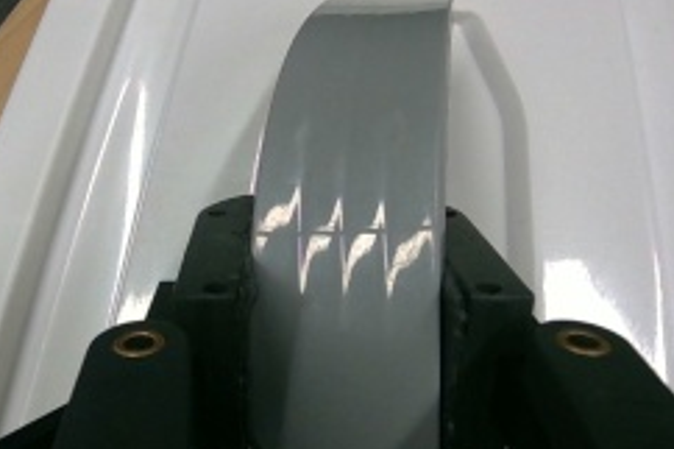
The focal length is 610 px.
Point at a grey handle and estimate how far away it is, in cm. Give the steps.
Location: (352, 280)
Opposite edges: (258, 295), (436, 299)
Span in the image = sqrt((436 - 258)^2 + (299 - 295)^2) = 178 px
Physical span: about 2.6 cm
Depth = focal length * physical span / span in the image = 610 * 2.6 / 178 = 8.9 cm
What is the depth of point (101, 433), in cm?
6.1
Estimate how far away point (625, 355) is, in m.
0.075
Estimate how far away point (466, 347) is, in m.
0.082
